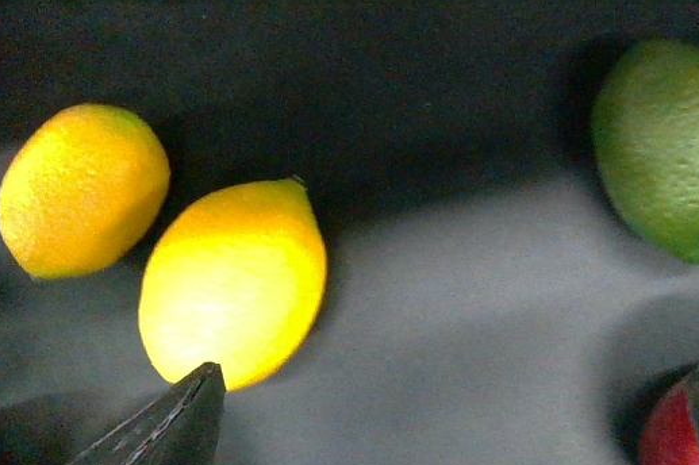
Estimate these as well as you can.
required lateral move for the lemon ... Left
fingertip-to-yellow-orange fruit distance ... 174 mm
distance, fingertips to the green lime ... 133 mm
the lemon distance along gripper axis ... 81 mm
